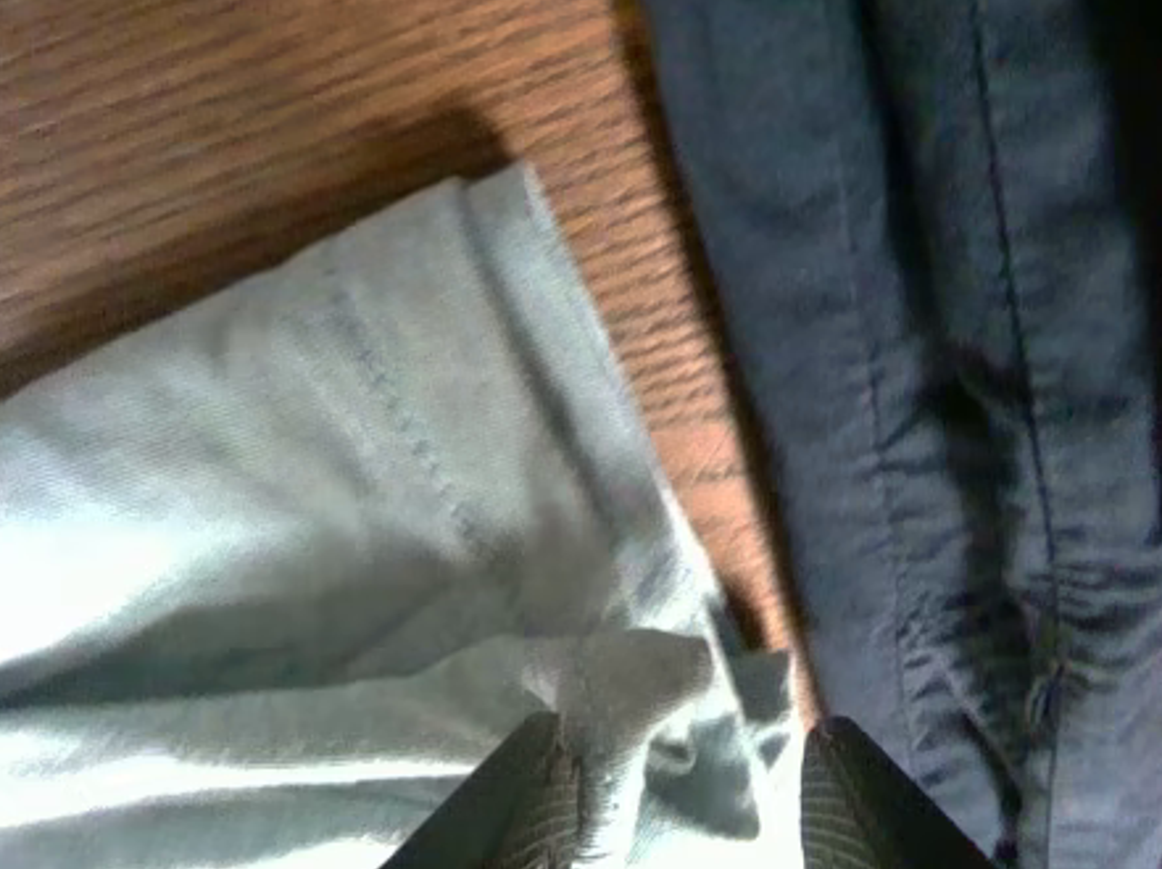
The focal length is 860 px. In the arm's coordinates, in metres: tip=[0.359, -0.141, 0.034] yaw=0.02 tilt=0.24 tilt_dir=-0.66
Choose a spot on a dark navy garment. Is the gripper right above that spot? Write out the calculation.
Dark navy garment: at (931, 117)
Going straight down, the gripper lands at: (645, 581)
Gap right in the picture: about 0.029 m
Gap up in the picture: about 0.062 m
Picture right, in the arm's axes = (cos(yaw), sin(yaw)) = (cos(0.02), sin(0.02)) = (1.000, 0.020)
Picture up, in the arm's axes = (-sin(yaw), cos(yaw)) = (-0.020, 1.000)
Move = gap right * picture right + gap up * picture up = 0.029 * (1.000, 0.020) + 0.062 * (-0.020, 1.000) = (0.028, 0.063) m
Target = tip + move = (0.359, -0.141) + (0.028, 0.063) = (0.387, -0.078) m
Distance to move = sqrt(0.028^2 + 0.063^2) = 0.069 m
Lined up (within 0.02 m)? 0.069 >= 0.02, so no
